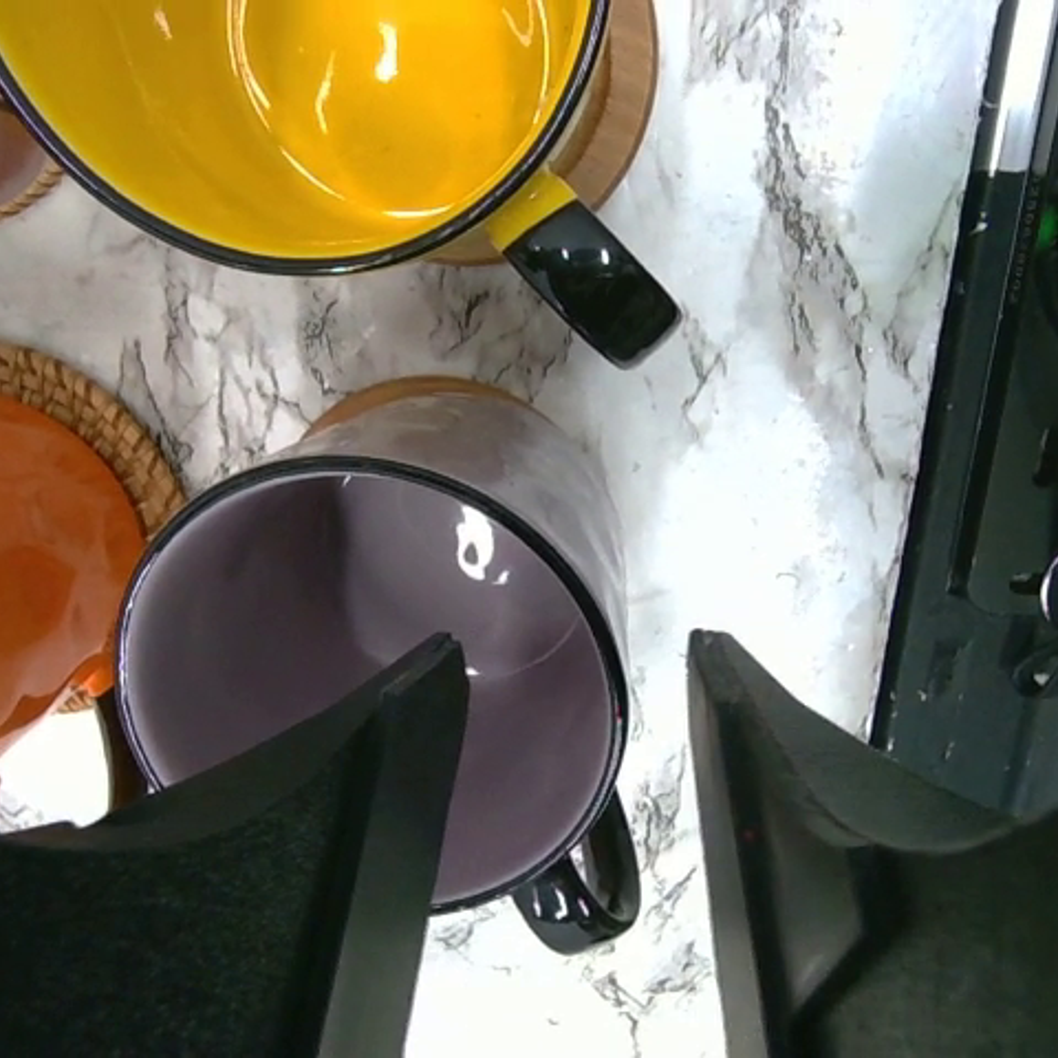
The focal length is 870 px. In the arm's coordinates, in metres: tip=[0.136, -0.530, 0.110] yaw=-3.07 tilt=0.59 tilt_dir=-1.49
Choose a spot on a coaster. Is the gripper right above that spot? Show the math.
Coaster: at (596, 155)
Going straight down, the gripper lands at: (589, 516)
Gap right in the image ≈ 0.003 m
Gap up in the image ≈ 0.090 m
Image right, in the arm's axes = (cos(yaw), sin(yaw)) = (cos(-3.07), sin(-3.07)) = (-0.997, -0.072)
Image up, in the arm's axes = (-sin(yaw), cos(yaw)) = (0.072, -0.997)
Move = gap right × image right + gap up × image up = 0.003 × (-0.997, -0.072) + 0.090 × (0.072, -0.997) = (0.003, -0.090) m
New position = tip + move = (0.136, -0.530) + (0.003, -0.090) = (0.139, -0.620) m
Distance to move = √(0.003² + (-0.090)²) = 0.090 m
Lined up (within 0.02 m)? 0.090 ≥ 0.02, so no
